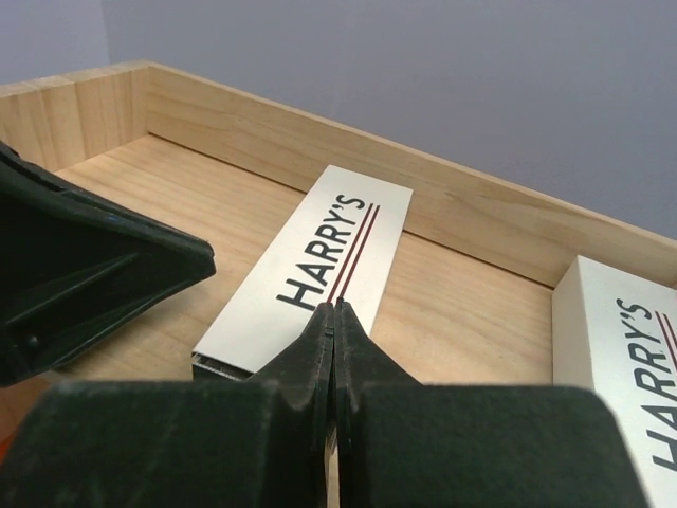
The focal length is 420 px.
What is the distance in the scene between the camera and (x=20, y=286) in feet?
0.454

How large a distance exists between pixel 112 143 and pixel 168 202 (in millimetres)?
80

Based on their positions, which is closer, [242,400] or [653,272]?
[242,400]

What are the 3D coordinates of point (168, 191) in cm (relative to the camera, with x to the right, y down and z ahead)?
(-11.0, -4.4, 26.8)

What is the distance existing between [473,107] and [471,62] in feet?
0.133

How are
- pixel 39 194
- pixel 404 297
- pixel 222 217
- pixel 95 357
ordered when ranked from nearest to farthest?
pixel 39 194
pixel 95 357
pixel 404 297
pixel 222 217

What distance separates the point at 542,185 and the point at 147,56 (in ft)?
1.741

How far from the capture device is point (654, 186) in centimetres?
37.1

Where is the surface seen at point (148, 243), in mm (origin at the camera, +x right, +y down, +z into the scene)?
(-75, -6, 162)

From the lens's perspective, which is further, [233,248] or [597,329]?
[233,248]

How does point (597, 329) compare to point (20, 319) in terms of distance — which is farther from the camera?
point (597, 329)

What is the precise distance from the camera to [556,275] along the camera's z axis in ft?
0.846

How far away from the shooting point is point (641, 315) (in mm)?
199

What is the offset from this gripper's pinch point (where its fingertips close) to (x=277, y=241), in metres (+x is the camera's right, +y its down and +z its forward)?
(-0.027, -0.027, 0.045)

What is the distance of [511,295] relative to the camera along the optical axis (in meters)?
0.251

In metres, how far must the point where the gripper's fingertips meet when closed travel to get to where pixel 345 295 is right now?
0.024

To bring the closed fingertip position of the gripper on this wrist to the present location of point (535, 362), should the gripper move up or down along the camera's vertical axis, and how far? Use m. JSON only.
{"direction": "down", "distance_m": 0.034}

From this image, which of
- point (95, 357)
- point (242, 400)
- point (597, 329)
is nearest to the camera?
point (242, 400)

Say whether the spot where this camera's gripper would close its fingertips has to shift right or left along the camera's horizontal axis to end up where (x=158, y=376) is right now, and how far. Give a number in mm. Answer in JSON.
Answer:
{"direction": "left", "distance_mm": 71}

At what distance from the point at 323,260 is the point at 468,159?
299 millimetres

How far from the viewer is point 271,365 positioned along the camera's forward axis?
89mm

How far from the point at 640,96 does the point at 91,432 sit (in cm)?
44.6

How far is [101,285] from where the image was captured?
156 millimetres

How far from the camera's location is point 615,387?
0.161 metres

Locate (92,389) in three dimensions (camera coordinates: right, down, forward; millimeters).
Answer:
(-20, 11, 33)

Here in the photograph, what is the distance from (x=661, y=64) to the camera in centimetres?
33.4

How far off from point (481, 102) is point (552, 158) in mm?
87
